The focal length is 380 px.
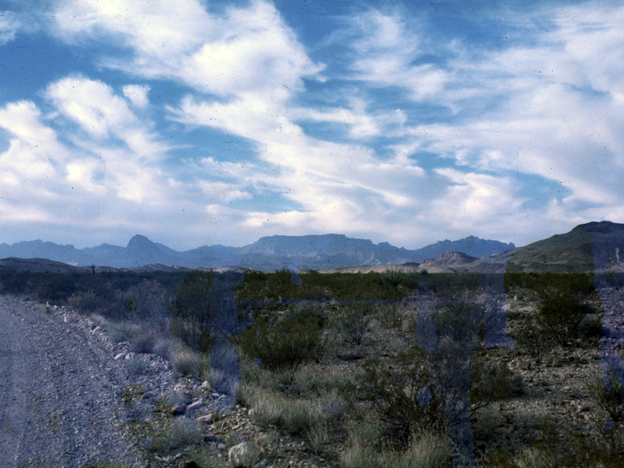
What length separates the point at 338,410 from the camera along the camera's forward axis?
6.10m

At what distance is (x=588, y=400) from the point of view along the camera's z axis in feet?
19.9

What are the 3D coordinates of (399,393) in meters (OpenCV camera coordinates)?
(1.26, 2.27, 5.33)

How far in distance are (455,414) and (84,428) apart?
5380 millimetres

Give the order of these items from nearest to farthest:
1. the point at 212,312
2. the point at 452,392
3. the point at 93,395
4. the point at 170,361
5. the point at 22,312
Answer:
the point at 452,392 < the point at 93,395 < the point at 170,361 < the point at 212,312 < the point at 22,312

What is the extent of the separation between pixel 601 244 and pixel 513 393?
60685mm

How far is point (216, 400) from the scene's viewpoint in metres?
6.91

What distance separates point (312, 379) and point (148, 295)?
42.3 feet

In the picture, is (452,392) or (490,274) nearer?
(452,392)

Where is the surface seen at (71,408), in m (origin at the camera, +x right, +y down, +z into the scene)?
(-3.94, 2.88, 6.36)

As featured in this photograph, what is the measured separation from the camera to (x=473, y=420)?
559 centimetres

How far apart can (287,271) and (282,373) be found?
785 inches

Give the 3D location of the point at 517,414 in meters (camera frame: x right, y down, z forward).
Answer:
(3.34, 2.94, 6.00)

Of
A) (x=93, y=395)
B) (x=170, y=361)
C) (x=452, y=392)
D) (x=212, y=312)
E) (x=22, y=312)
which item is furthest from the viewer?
(x=22, y=312)

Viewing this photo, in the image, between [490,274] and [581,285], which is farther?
[490,274]

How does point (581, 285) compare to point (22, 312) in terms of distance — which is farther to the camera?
point (22, 312)

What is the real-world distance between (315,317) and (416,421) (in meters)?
7.40

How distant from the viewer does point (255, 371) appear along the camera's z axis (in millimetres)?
8329

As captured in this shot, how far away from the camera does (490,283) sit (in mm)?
17562

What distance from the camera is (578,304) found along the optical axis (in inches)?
409

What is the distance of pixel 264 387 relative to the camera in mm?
7530

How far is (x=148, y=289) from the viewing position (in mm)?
23291

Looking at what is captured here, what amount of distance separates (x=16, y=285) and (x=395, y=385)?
31855mm
